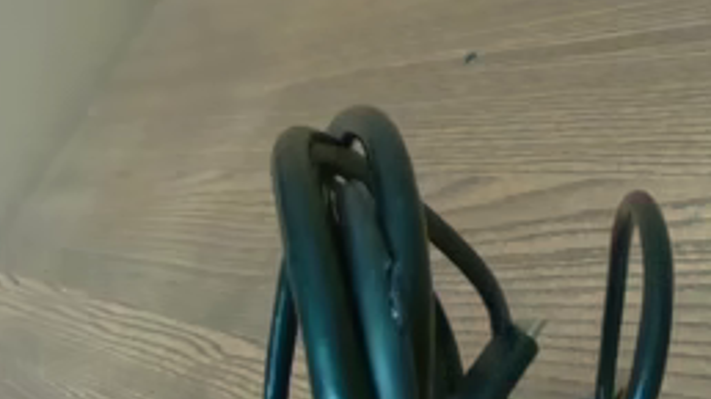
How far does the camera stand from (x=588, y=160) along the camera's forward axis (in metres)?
0.44

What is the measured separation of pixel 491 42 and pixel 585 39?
0.08 meters

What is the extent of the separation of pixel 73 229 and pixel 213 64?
0.20 meters

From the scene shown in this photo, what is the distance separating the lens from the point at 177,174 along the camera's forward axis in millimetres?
766

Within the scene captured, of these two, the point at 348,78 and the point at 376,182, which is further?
the point at 348,78

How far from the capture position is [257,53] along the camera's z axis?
79.8cm

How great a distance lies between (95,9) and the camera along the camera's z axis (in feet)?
3.45

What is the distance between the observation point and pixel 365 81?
643 millimetres

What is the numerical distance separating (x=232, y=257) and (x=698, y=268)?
1.141 feet

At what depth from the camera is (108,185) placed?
0.86 metres

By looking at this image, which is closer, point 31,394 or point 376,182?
point 376,182

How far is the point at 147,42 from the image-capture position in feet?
3.37

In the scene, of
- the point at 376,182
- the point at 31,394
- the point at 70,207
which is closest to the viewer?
the point at 376,182

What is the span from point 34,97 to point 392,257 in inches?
39.26

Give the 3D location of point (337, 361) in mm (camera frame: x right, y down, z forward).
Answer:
(-1, 14, 78)

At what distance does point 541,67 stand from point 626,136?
0.10 metres

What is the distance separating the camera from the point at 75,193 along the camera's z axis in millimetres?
903

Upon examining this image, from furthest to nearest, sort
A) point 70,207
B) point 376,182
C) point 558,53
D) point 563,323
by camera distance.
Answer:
point 70,207 > point 558,53 > point 563,323 > point 376,182

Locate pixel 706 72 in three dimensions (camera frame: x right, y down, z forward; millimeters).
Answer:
(170, -61, 423)

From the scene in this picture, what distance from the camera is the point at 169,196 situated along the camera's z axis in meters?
0.75

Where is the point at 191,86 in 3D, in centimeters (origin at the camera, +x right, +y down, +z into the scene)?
(-15.1, -10.4, 86.1)

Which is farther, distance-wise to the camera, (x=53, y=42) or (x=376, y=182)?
(x=53, y=42)

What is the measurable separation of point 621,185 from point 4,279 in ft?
2.25
